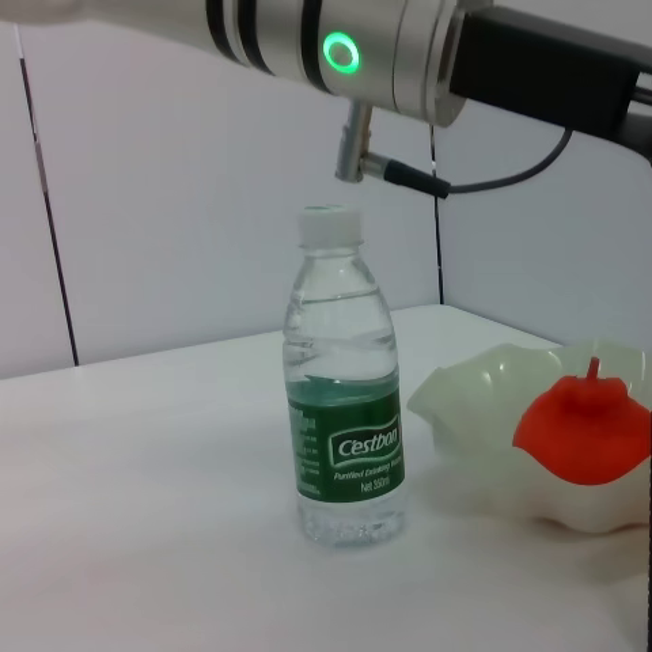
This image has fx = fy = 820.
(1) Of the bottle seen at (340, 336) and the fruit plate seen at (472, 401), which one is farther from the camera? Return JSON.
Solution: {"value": "fruit plate"}
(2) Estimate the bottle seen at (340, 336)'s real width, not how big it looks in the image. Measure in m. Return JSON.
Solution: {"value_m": 0.057}
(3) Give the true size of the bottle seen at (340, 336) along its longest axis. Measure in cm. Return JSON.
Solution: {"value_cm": 17.6}
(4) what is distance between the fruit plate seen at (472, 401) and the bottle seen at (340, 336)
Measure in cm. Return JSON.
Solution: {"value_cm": 16.5}
